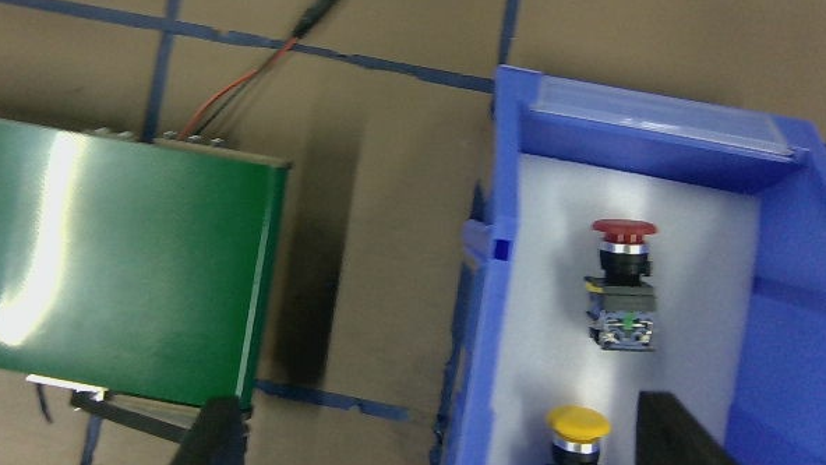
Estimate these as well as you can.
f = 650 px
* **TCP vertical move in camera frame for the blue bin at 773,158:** up
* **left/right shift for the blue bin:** right 0.220 m
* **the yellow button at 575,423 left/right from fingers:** right 0.102 m
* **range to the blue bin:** 0.390 m
